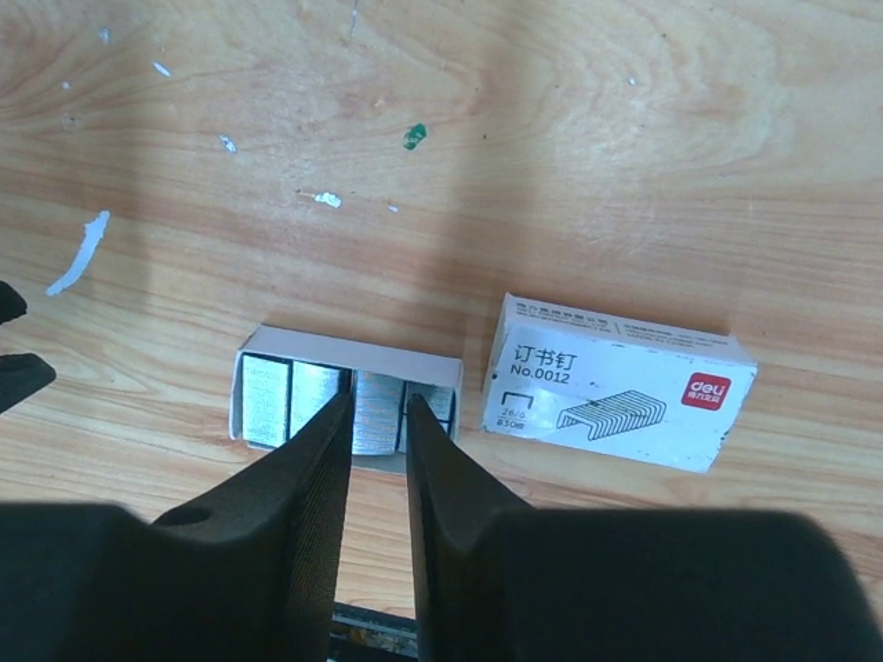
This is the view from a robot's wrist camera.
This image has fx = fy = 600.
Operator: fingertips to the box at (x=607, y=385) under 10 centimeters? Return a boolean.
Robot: true
